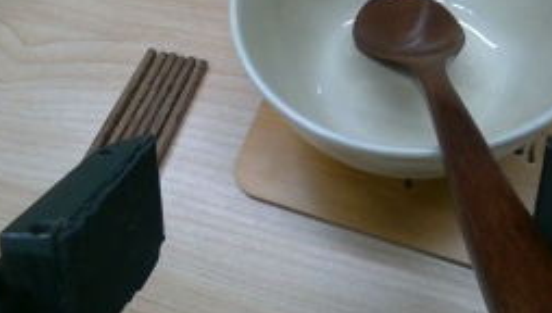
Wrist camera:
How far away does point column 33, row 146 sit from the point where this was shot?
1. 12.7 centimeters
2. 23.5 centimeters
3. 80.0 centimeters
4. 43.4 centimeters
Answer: 2
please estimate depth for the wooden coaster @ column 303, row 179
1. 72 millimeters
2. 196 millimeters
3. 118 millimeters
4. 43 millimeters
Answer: 2
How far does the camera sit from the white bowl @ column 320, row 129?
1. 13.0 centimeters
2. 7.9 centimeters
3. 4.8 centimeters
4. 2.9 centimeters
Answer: 1
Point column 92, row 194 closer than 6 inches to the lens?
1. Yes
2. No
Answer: 1
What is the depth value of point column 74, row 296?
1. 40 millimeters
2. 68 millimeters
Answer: 2
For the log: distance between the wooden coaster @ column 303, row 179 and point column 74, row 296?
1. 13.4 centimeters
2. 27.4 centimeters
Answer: 1
